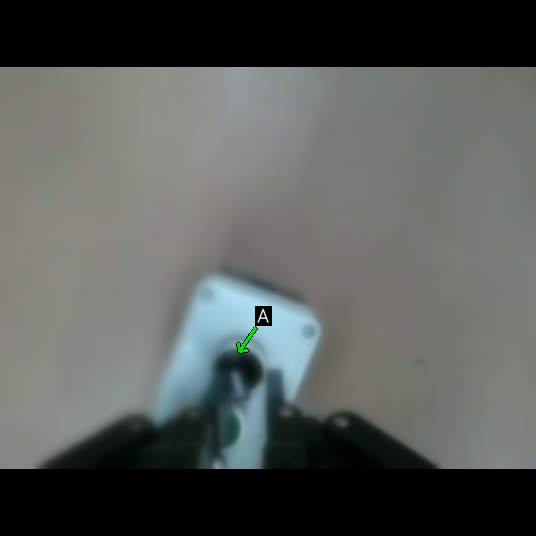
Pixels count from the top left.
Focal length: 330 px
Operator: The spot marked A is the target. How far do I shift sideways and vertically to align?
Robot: left: 0.6 centimetres, up: 1.2 centimetres
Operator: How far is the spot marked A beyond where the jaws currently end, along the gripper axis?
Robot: 0.9 centimetres
